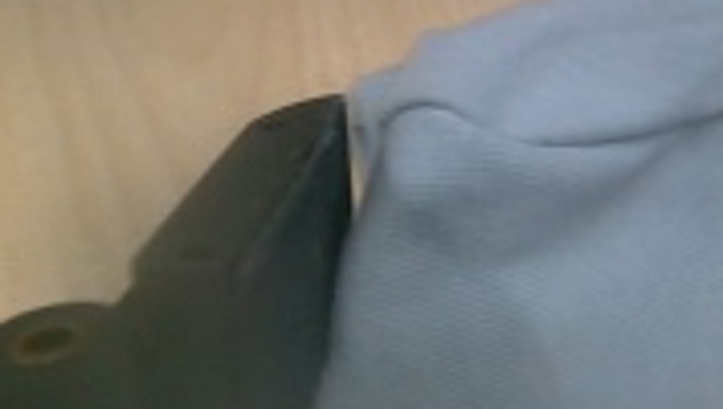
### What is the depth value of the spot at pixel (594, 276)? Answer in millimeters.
About 85 mm.

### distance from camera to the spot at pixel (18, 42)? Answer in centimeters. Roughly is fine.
Its depth is about 14 cm.

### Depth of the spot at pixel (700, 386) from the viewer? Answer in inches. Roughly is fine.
It's 3 in away.

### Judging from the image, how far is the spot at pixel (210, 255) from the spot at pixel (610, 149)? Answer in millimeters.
~40 mm

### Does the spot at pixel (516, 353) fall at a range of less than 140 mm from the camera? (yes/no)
yes

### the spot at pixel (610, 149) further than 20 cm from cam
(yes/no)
no

